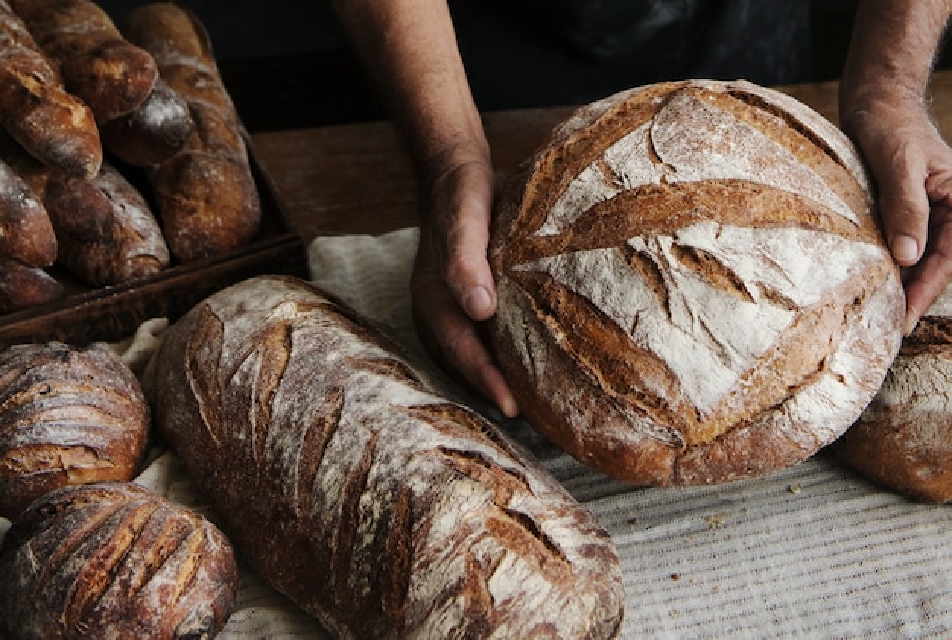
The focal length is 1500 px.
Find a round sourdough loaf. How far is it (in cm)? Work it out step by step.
Position in the image: (694, 285)
Endpoints: (493, 266), (904, 303)
Span in pixels = √((904 − 493)² + (303 − 266)²) = 413 px
Real span ≈ 28.0 cm
Distance from the camera = focal length × real span / span in pixels = 1500 × 28.0 / 413 = 101.7 cm
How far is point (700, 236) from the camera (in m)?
1.013
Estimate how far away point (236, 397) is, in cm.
108.3
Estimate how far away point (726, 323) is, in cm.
99.3
